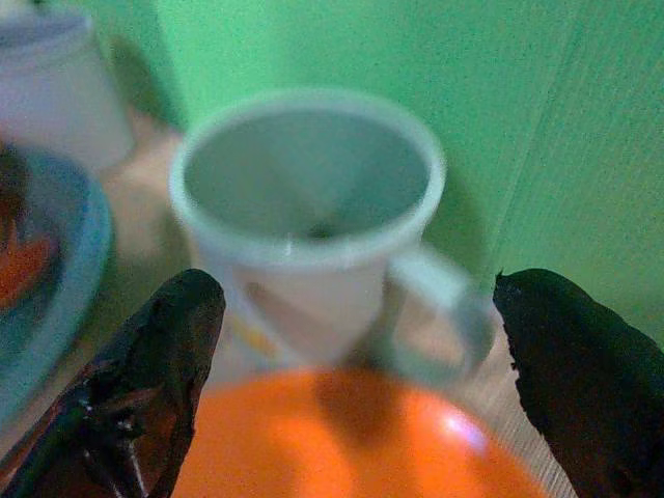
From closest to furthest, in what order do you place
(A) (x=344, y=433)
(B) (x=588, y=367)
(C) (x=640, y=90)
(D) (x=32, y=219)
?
(B) (x=588, y=367), (C) (x=640, y=90), (A) (x=344, y=433), (D) (x=32, y=219)

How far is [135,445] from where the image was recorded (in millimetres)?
60

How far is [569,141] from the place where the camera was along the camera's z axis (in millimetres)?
144

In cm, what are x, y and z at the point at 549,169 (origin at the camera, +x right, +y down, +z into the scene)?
(8.0, -2.8, 15.4)

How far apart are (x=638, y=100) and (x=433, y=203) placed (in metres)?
0.07

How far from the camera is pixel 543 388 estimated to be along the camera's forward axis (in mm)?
82

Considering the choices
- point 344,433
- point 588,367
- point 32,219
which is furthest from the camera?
point 32,219

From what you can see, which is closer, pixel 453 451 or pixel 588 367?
pixel 588 367

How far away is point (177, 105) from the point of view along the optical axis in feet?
0.94

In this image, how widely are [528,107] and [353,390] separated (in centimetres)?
12.3

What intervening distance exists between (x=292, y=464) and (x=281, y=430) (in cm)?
1.2

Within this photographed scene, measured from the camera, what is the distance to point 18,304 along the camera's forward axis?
194 mm

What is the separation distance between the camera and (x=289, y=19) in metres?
0.18

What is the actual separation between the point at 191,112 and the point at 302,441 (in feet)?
0.72

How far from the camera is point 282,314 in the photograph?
14.5 cm

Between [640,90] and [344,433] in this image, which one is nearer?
[640,90]

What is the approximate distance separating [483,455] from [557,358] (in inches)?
3.68

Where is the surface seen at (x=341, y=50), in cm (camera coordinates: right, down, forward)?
(0.4, -8.2, 17.6)

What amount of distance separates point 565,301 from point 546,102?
9.0 cm

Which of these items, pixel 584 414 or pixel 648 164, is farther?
pixel 648 164

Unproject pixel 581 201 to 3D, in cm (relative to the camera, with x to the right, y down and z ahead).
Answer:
(9.2, -1.6, 15.3)

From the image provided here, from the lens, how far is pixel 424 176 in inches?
5.99

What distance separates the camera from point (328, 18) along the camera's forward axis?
173mm
